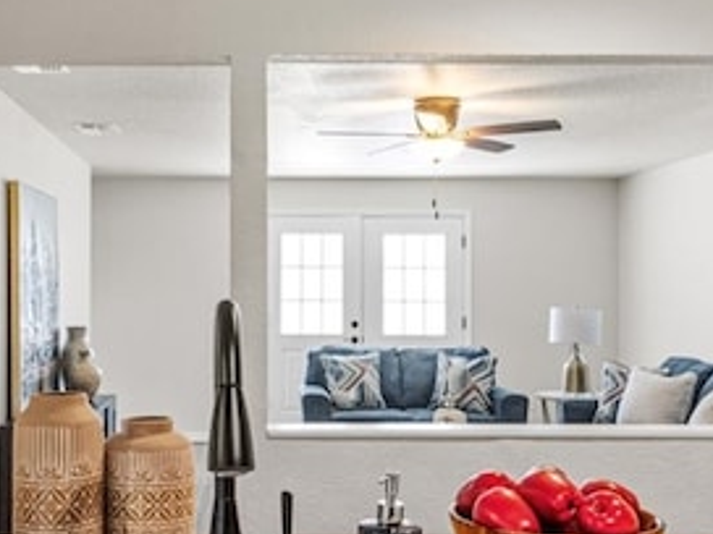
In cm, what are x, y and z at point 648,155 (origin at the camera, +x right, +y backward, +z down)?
(210, -781, -80)

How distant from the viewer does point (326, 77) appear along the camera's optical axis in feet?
15.5

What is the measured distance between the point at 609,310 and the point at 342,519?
21.1 ft

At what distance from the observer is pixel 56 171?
6.26m

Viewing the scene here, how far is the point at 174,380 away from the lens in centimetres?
834

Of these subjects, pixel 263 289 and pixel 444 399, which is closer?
pixel 263 289

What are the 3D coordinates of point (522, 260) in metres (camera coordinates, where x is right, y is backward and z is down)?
(1.45, -9.27, -0.05)

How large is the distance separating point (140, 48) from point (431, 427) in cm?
162

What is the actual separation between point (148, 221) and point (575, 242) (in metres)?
3.81

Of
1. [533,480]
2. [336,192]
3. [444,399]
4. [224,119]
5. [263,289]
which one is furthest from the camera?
[336,192]

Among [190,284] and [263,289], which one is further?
[190,284]

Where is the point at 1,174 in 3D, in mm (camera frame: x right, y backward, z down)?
(-1733, -4694, -460)

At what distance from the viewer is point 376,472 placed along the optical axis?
3365 millimetres

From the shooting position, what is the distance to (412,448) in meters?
3.42

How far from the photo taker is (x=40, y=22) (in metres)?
3.27

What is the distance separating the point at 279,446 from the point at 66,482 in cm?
205

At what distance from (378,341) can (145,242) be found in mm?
2253

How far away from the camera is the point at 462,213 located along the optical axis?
923 cm

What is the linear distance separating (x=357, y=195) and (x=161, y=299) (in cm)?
200

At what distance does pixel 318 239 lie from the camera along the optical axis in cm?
900

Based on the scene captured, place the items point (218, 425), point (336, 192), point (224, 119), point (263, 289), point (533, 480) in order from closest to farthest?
point (218, 425) → point (533, 480) → point (263, 289) → point (224, 119) → point (336, 192)

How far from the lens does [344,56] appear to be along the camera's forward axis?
11.2 feet

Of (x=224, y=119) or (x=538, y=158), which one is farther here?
(x=538, y=158)
